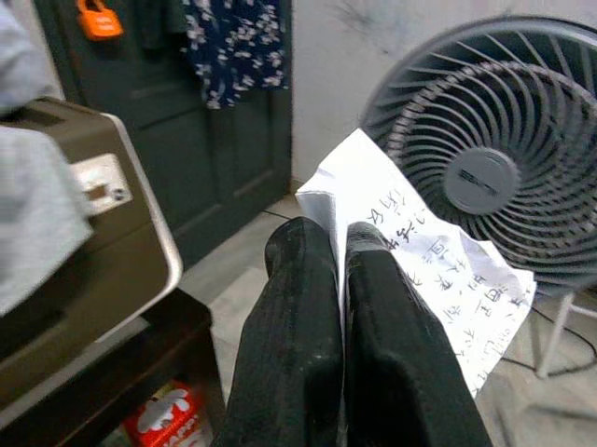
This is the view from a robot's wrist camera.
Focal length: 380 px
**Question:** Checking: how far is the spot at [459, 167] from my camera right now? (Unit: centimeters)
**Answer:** Its depth is about 34.6 centimeters.

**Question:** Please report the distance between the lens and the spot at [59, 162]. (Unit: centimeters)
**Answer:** Its depth is about 32.6 centimeters.

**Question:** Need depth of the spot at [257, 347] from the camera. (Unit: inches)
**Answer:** Approximately 2.4 inches.

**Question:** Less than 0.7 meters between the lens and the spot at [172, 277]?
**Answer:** yes

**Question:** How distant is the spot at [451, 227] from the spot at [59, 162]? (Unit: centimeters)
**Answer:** It's about 32.7 centimeters.

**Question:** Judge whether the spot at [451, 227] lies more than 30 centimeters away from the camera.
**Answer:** no

